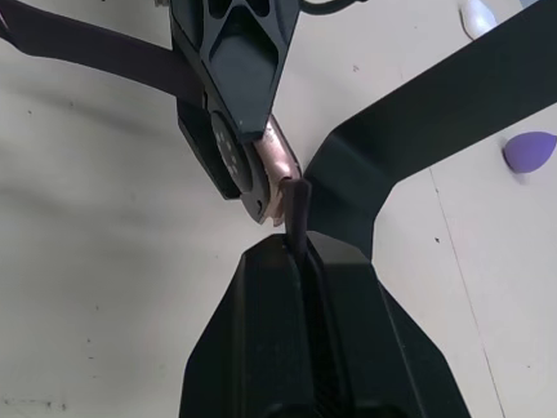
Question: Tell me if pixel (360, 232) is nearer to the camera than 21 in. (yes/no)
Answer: yes

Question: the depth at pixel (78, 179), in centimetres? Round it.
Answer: 18 cm

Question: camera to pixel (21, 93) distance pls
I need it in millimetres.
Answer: 174 mm

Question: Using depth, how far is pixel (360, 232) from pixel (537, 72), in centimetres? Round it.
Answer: 11 cm

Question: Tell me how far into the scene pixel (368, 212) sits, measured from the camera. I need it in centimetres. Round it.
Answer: 28 cm

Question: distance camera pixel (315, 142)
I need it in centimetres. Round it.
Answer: 29 cm

